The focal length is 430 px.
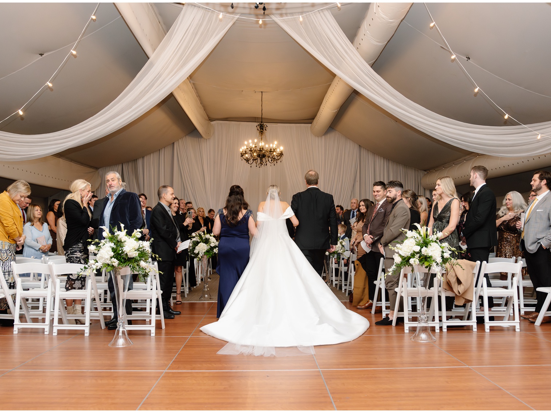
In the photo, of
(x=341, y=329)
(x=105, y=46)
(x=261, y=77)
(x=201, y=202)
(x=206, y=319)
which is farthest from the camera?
(x=201, y=202)

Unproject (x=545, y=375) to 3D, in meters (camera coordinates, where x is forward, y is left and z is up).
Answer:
(2.95, -1.85, -1.16)

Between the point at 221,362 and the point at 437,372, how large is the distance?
158 centimetres

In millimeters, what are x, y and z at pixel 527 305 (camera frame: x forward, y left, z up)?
(6068, -3551, -1396)

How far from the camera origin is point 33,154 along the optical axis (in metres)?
4.72

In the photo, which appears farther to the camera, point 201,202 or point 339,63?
point 201,202

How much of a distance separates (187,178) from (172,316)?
8.23m

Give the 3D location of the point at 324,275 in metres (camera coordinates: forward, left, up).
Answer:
(10.50, -1.18, -1.67)

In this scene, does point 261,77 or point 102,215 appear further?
point 261,77

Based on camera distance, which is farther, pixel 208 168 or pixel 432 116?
pixel 208 168

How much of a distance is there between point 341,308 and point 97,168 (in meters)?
10.5

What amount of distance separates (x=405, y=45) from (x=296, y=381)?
630 cm

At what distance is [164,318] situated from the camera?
5.30m

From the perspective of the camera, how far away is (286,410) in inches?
94.3

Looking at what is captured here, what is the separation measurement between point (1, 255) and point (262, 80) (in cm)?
638

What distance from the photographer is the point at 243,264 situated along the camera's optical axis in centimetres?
521

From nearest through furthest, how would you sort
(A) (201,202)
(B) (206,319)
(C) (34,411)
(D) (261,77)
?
(C) (34,411) → (B) (206,319) → (D) (261,77) → (A) (201,202)

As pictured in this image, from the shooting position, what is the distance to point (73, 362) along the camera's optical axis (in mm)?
3315

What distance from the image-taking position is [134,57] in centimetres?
782

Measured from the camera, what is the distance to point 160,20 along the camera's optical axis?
7063 mm

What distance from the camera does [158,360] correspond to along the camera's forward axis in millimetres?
3387

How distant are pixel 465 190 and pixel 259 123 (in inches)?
250

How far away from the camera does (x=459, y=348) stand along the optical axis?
369cm
